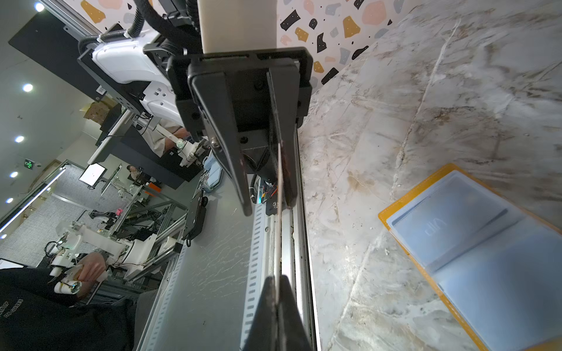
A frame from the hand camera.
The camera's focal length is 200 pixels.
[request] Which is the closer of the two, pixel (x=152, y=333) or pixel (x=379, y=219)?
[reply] pixel (x=379, y=219)
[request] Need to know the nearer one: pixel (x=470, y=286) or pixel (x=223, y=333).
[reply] pixel (x=470, y=286)
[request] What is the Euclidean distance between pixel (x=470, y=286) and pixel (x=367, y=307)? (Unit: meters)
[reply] ~0.098 m
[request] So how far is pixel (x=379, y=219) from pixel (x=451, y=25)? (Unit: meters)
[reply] ~0.367 m
